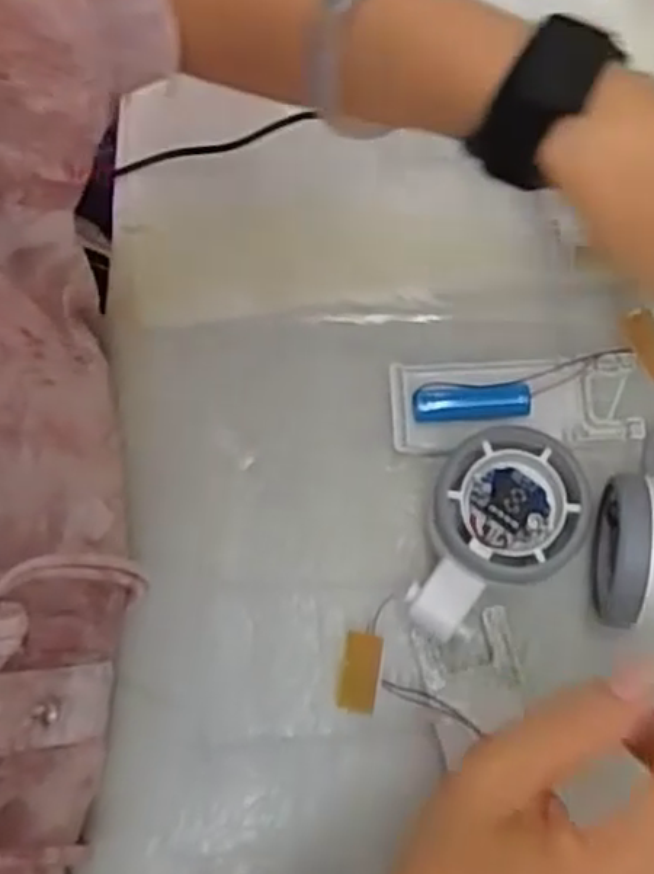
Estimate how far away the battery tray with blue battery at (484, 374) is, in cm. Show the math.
Opposite edges: (390, 410), (580, 404)
Actual size ≈ 8.1 cm
Apparent size = sqrt((580 - 390)^2 + (410 - 404)^2) = 190 px
Focal length ≈ 970 px
Distance from the camera = focal length * actual size / apparent size = 970 * 8.1 / 190 = 41.4 cm
